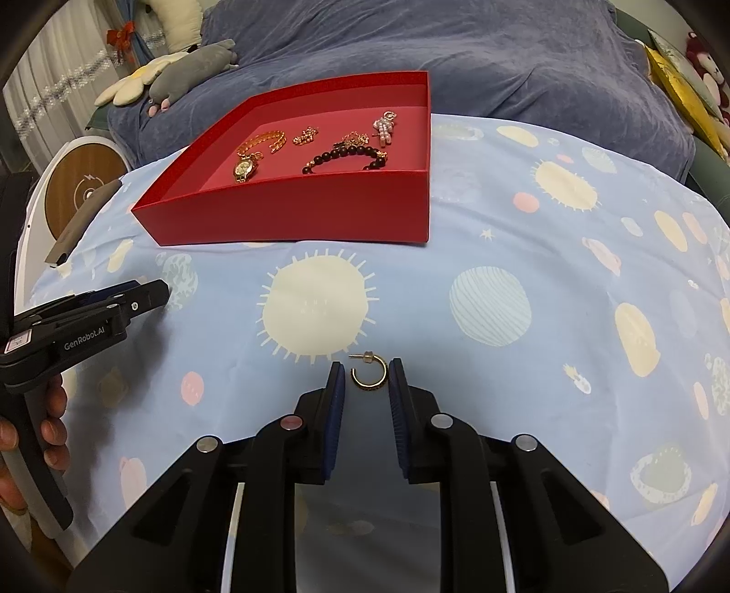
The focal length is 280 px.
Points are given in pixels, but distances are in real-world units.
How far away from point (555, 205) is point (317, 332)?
0.633ft

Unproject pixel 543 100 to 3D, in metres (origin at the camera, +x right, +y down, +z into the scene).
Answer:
(0.445, -0.490, 0.468)

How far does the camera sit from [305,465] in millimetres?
66

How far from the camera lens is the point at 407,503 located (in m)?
0.092

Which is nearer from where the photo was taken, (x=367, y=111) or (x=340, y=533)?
(x=340, y=533)

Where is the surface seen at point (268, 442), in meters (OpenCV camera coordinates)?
(-0.027, 0.041, 0.068)

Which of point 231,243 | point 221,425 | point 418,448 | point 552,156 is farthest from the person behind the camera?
point 552,156

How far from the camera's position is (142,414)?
0.405ft

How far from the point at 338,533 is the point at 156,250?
25.9 cm

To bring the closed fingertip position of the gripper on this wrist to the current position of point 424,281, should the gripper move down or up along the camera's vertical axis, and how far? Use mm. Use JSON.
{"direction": "up", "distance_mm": 45}

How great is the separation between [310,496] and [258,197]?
0.156m

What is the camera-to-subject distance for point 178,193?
0.723ft

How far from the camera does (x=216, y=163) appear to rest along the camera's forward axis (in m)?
0.265

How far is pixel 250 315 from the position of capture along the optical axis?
153 mm

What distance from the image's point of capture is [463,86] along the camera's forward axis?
512mm

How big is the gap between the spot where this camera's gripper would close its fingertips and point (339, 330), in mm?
26

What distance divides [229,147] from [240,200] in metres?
0.202

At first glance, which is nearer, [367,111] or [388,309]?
[388,309]

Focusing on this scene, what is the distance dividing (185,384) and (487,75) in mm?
796

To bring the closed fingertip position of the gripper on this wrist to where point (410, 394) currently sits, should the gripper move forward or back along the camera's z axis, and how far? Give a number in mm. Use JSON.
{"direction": "back", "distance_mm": 34}

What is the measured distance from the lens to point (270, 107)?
303 mm

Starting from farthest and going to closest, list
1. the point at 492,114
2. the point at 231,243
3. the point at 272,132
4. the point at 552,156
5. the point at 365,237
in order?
the point at 492,114
the point at 272,132
the point at 552,156
the point at 231,243
the point at 365,237

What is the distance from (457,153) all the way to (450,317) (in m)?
0.161

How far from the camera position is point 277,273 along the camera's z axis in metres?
0.165

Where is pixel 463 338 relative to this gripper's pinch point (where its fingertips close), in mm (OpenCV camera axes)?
(47, -16, 0)

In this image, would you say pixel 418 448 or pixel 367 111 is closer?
pixel 418 448

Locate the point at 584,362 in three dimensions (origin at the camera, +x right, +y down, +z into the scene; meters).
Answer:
(0.113, 0.034, 0.109)
